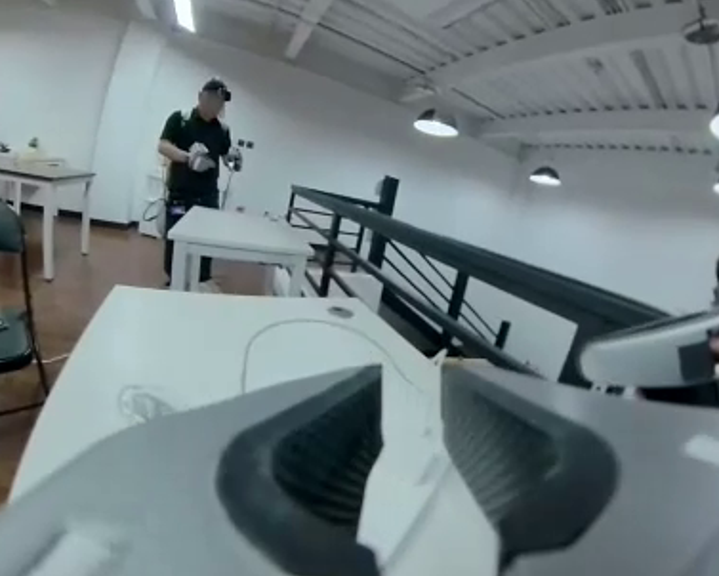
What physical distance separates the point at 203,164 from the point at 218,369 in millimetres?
1626

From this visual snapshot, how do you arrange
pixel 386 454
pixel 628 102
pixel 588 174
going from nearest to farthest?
pixel 386 454 → pixel 628 102 → pixel 588 174

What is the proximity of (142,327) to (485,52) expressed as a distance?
11.337ft

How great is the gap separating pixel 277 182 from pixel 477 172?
11.134 ft

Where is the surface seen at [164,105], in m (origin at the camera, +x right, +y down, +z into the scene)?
(-2.410, -2.021, 2.678)

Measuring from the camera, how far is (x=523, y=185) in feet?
15.531

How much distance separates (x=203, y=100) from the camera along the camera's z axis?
1.513 metres

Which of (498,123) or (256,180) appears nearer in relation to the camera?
(256,180)

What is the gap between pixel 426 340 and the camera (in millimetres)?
3511

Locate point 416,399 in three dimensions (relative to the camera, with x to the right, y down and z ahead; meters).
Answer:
(0.088, 0.182, 0.458)

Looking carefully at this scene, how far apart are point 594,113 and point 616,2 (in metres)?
2.176

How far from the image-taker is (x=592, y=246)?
3726mm

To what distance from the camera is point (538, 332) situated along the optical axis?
384.6 centimetres

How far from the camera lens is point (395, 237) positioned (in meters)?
1.006

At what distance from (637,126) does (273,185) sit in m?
4.740

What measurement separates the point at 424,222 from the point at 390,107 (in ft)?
6.172

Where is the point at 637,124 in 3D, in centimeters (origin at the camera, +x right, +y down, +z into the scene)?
(337.2, -181.3, 213.6)

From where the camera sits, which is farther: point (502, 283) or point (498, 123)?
point (498, 123)

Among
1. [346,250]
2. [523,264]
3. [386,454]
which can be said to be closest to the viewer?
[386,454]

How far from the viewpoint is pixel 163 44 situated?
230.3cm

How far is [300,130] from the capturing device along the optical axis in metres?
3.352

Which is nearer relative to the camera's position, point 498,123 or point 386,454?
point 386,454

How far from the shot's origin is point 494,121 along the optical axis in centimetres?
392.1
